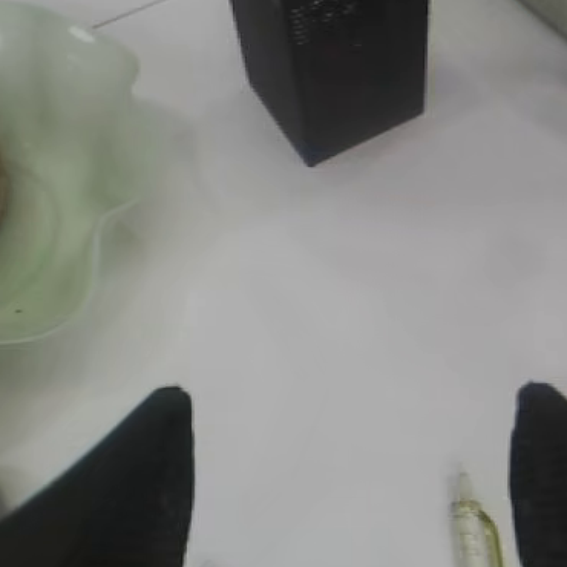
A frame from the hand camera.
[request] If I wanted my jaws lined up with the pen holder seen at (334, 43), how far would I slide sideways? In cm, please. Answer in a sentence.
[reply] The horizontal offset in the image from the tool tip to the pen holder is 0.6cm left.
